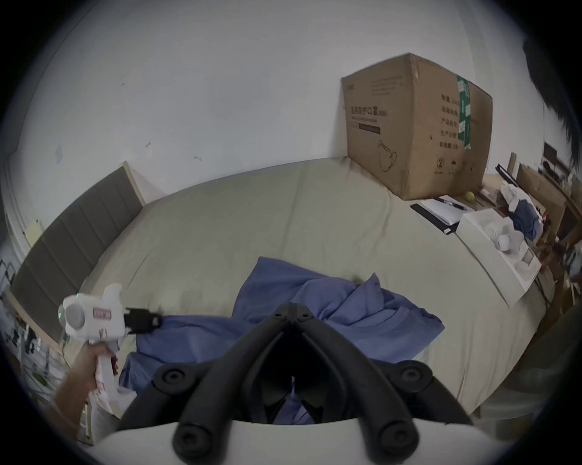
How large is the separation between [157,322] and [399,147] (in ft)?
2.68

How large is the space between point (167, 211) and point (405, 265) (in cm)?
100.1

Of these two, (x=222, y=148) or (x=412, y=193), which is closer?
(x=412, y=193)

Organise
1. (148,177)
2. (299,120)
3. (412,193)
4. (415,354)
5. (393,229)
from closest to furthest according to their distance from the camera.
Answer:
(415,354), (393,229), (412,193), (299,120), (148,177)

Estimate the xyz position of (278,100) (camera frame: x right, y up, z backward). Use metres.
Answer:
(-0.065, 0.719, -0.754)

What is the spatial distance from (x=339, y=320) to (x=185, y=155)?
3.792ft

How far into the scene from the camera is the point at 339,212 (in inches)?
19.21

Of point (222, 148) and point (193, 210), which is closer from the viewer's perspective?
point (193, 210)

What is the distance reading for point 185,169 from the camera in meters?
0.94

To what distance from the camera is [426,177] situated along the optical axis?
0.45m

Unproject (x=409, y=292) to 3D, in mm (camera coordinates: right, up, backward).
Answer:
(220, -111, -258)

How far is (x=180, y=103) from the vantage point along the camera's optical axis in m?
0.68

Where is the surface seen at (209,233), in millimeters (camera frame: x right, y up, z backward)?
(-256, -1, -507)

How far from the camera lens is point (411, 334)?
18.1cm

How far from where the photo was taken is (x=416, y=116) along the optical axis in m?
0.33

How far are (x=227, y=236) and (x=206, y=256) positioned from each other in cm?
8.6

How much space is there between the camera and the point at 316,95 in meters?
0.74

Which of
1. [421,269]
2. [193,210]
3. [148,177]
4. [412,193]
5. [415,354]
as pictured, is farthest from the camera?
[148,177]

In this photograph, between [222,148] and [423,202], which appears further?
[222,148]

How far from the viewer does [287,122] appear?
83.8 cm

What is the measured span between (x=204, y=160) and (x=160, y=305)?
0.90 m

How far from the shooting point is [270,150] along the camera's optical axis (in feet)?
3.07

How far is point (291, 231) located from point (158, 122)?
109.2 centimetres
